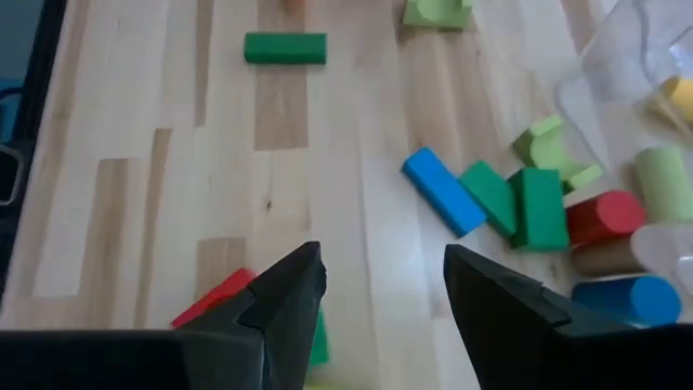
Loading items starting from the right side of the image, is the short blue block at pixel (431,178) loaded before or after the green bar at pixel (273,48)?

before

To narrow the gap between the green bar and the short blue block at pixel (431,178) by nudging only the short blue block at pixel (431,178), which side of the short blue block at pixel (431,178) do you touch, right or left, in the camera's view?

right

